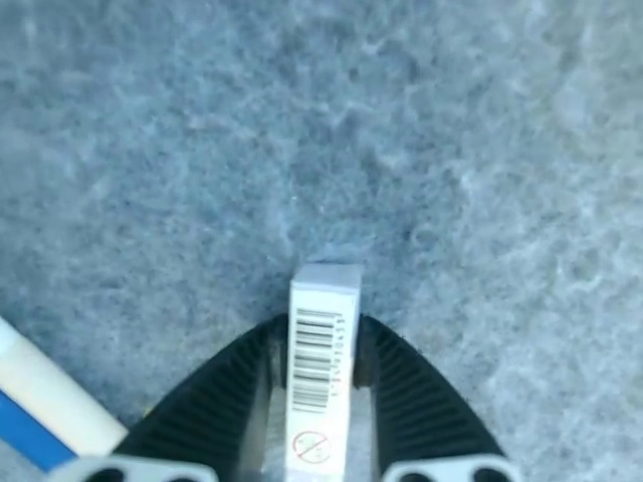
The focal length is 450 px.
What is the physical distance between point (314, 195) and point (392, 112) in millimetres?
26

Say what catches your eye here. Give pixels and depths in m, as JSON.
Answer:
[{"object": "small white barcoded box", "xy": [324, 291], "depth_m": 0.099}]

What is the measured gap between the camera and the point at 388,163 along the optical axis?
0.106 metres

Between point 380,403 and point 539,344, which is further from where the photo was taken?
point 539,344

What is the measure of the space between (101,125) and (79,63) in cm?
1.3

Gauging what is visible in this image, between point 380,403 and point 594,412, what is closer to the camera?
point 380,403

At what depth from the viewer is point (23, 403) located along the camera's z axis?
0.118 metres

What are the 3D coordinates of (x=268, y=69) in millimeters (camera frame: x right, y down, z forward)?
(-14, -38, 100)

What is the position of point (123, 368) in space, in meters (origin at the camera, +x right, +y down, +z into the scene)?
(-0.058, 0.035, 0.125)

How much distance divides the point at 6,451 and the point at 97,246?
77 millimetres

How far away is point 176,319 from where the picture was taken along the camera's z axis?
12.0cm

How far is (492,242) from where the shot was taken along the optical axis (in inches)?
4.44

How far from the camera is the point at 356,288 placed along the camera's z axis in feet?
0.325

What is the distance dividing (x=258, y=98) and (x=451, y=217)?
0.175 feet

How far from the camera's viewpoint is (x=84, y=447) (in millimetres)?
123

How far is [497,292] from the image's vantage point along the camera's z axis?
11.8 centimetres

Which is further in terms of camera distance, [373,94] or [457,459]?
[373,94]

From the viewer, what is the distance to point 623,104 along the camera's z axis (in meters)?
0.103
